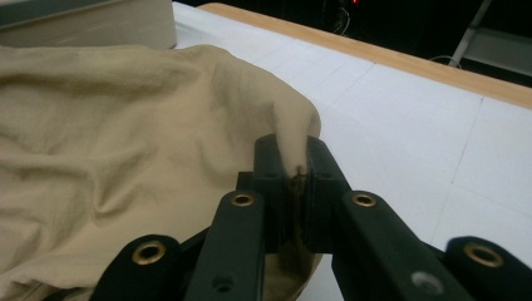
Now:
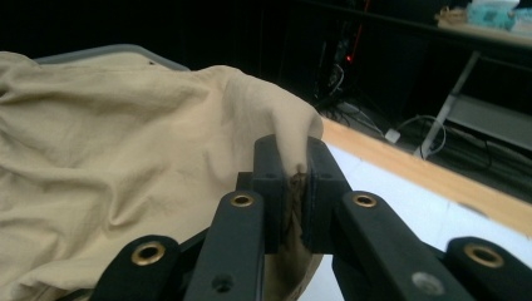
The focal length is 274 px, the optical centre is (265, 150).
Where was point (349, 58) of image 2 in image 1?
[355, 0]
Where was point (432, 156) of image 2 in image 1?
hidden
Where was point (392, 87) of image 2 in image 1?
[403, 27]
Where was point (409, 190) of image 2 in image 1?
[434, 88]
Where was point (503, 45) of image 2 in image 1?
out of view
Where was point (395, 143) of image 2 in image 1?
hidden
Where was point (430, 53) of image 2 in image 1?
out of view
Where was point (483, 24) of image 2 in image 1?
out of view
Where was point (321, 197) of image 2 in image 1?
on the gripper
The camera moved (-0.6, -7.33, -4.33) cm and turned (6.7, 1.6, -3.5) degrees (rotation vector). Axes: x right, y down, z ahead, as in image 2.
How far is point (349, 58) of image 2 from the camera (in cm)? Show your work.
Match in image 1: (355, 0)
Lens distortion: small
Without the rotation = (355, 0) rotated by (-6.7, -1.6, 3.5) degrees = (350, 45)
Shift in y = 45 - 58 = -13 px
Pixels from centre = 45 - 150 = -105 px
Depth = (focal length * move down - pixels from centre * move ahead) / shift = (274 * (-7.33) - (-105) * (-4.33)) / (-13) = (-2008.42 - 454.65) / (-13) = -2463.07 / (-13) = 189.5 cm
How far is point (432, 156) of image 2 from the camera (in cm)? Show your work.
Match in image 1: hidden, so can't triangulate
Estimated depth ≈ 151.2 cm
